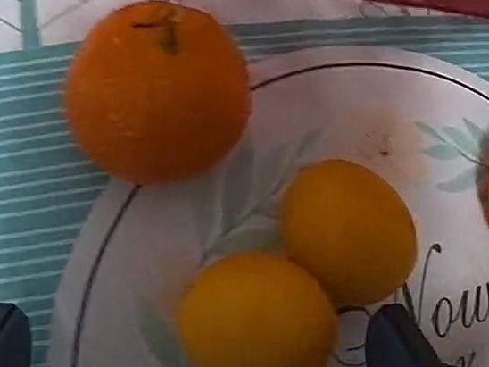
[request] A hand reaching in from which edge of the photo is more likely to knock the big orange at (157, 83), left or right?
A: left
B: right
[reply] A
[request] In normalised coordinates running from -1 at the right edge to +1 at the left edge, is the big orange at (157, 83)'s horizontal coordinate positive or negative?
A: negative
B: positive
[reply] B
